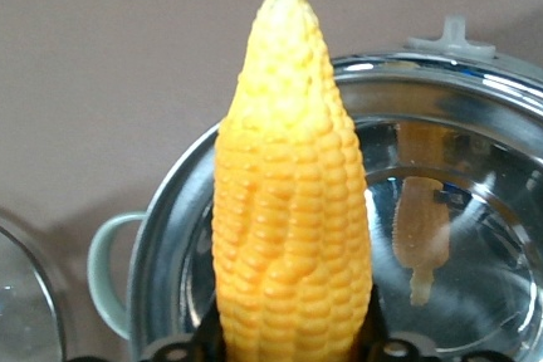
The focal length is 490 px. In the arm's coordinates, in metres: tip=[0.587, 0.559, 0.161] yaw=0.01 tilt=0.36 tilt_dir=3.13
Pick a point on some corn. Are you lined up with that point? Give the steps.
Corn: pixel (293, 273)
Spot straight below the gripper: (299, 308)
Offset right in the image ≈ 0.016 m
Offset up in the image ≈ 0.029 m
Image right, in the arm's axes = (cos(yaw), sin(yaw)) = (cos(0.01), sin(0.01)) = (1.000, 0.010)
Image up, in the arm's axes = (-sin(yaw), cos(yaw)) = (-0.010, 1.000)
Move = offset right × image right + offset up × image up = 0.016 × (1.000, 0.010) + 0.029 × (-0.010, 1.000) = (0.016, 0.029) m
Target = tip + move = (0.587, 0.559) + (0.016, 0.029) = (0.603, 0.588) m
Length of the move = √(0.016² + 0.029²) = 0.033 m
Lined up (within 0.02 m)? 0.033 ≥ 0.02, so no
